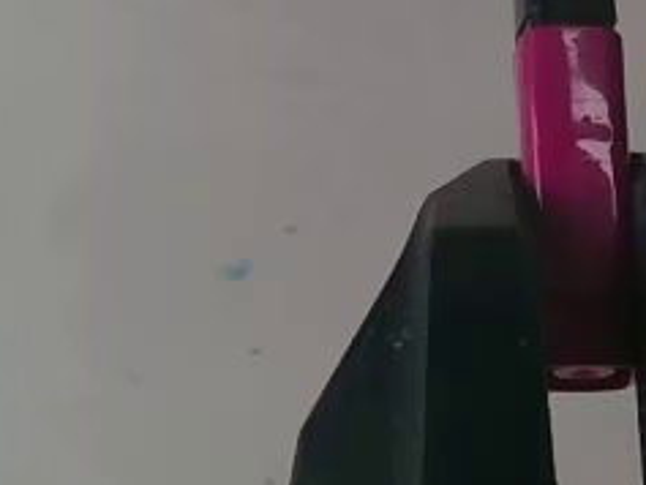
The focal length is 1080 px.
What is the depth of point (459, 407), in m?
0.064
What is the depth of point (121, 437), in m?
0.152
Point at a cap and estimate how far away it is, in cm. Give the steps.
Pixel: (573, 137)
Edges: (566, 26), (586, 385)
Span in pixels = sqrt((586 - 566)^2 + (385 - 26)^2) = 360 px
Physical span ≈ 3.3 cm
Distance from the camera = focal length * physical span / span in pixels = 1080 * 3.3 / 360 = 9.9 cm
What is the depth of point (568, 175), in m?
0.096
